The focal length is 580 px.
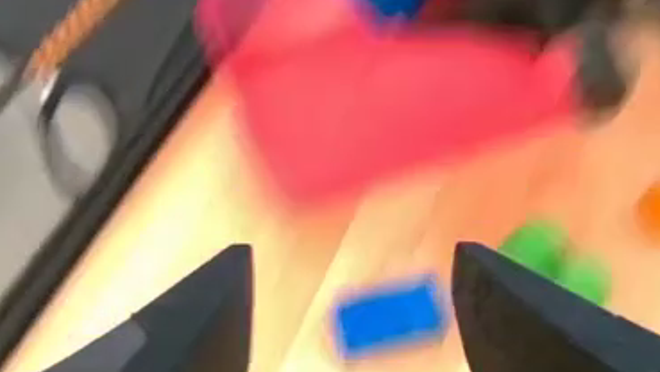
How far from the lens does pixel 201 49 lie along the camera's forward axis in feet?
1.494

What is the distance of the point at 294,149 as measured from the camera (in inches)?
16.16

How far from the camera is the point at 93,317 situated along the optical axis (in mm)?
360

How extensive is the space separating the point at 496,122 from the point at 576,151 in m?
0.061

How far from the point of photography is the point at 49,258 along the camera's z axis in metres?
0.366

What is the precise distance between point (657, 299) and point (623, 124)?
0.129 meters

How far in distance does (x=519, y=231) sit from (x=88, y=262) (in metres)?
0.280

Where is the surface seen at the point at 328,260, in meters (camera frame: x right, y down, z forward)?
(-0.002, 0.047, 0.372)

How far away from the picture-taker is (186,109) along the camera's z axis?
0.440 m

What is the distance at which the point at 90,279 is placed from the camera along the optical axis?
0.374 metres

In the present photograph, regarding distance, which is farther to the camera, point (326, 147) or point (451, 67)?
point (451, 67)

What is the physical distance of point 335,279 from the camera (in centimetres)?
36.5

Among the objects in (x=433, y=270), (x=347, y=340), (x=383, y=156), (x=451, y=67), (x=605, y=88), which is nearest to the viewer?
(x=605, y=88)

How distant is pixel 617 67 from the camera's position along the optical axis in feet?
0.831

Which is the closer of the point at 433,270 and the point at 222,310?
the point at 222,310

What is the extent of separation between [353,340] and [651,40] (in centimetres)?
33.0

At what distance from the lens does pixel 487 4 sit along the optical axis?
0.990ft

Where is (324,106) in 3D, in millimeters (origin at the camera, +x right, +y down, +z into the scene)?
(-5, -60, 434)

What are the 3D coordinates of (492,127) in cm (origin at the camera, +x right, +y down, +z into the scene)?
(10.9, -3.9, 39.5)

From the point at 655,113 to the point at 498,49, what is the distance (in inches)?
4.63

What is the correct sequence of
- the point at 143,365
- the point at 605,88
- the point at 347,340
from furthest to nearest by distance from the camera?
the point at 347,340
the point at 605,88
the point at 143,365

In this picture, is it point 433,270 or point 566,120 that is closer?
point 433,270

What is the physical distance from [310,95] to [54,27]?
1629 millimetres
